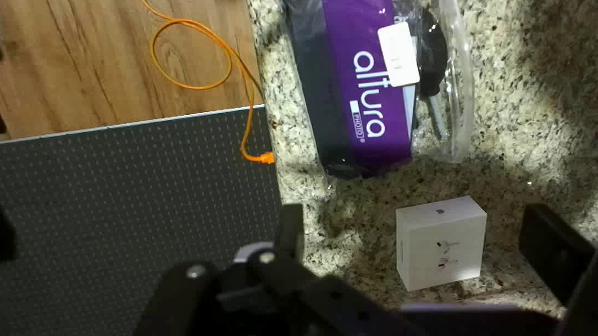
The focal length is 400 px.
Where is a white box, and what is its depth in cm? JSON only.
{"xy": [440, 227], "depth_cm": 47.5}
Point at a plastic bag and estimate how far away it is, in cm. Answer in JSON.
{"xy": [377, 34], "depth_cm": 33.5}
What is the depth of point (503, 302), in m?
0.478
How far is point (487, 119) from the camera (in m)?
0.472
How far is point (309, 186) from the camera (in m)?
0.462
